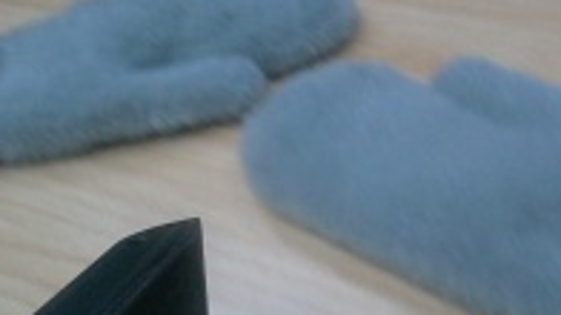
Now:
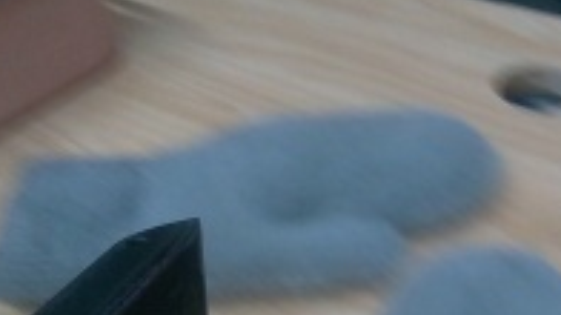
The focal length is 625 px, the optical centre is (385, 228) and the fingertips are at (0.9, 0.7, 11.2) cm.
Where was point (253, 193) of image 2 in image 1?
[110, 45]
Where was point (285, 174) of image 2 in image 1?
[142, 26]
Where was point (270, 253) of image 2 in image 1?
[132, 96]
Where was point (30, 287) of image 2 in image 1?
out of view
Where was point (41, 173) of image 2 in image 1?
out of view
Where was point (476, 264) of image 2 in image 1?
[331, 77]
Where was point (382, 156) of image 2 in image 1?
[238, 5]
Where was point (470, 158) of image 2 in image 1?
[325, 1]
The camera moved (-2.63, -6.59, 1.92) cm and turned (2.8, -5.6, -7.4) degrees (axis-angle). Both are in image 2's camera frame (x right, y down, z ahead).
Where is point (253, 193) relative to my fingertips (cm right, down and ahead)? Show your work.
In image 1: (110, 45)
Lens distortion: small
Without the rotation = (110, 45) rotated by (-2.8, 5.6, 7.4) degrees = (205, 55)
Parallax in y = 55 - 193 = -138 px
Pixels from centre = 55 - 228 = -173 px
Depth = (focal length × move down - pixels from centre × move ahead) / parallax = (625 × (-6.59) - (-173) × 1.92) / (-138) = (-4118.75 - (-332.16)) / (-138) = -3786.59 / (-138) = 27.4 cm
Right of the camera = (x - centre x) × depth / focal length = (253 - 385) × 27.4 / 625 = -5.8 cm
Down from the camera = (y - centre y) × depth / focal length = (193 - 228) × 27.4 / 625 = -1.5 cm
Offset = (right, down, depth) - fingertips = (-5.8, -1.5, 27.4) - (0.9, 0.7, 11.2) = (-6.7, -2.2, 16.2) cm
Would the fingertips close on that exact spot? no
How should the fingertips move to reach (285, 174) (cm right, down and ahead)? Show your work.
In image 1: (142, 26)
Lens distortion: small
Without the rotation = (142, 26) rotated by (-2.8, 5.6, 7.4) degrees = (237, 40)
Parallax in y = 40 - 174 = -134 px
Pixels from centre = 40 - 228 = -188 px
Depth = (focal length × move down - pixels from centre × move ahead) / parallax = (625 × (-6.59) - (-188) × 1.92) / (-134) = (-4118.75 - (-360.96)) / (-134) = -3757.79 / (-134) = 28.0 cm
Right of the camera = (x - centre x) × depth / focal length = (285 - 385) × 28.0 / 625 = -4.5 cm
Down from the camera = (y - centre y) × depth / focal length = (174 - 228) × 28.0 / 625 = -2.4 cm
Offset = (right, down, depth) - fingertips = (-4.5, -2.4, 28.0) - (0.9, 0.7, 11.2) = (-5.4, -3.1, 16.8) cm
Would the fingertips close on that exact spot? no
